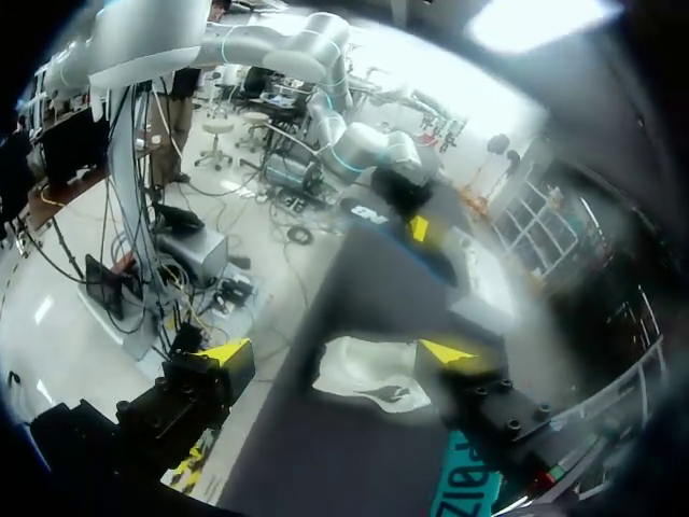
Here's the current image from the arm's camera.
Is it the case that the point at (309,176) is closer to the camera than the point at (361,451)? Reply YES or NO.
NO
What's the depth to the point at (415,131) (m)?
3.67 meters
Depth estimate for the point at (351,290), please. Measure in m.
0.54 meters
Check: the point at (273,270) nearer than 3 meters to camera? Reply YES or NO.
YES
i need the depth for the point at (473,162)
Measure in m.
3.92 meters
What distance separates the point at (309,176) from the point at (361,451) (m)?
2.09 meters
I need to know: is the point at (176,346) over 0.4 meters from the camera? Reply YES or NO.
YES
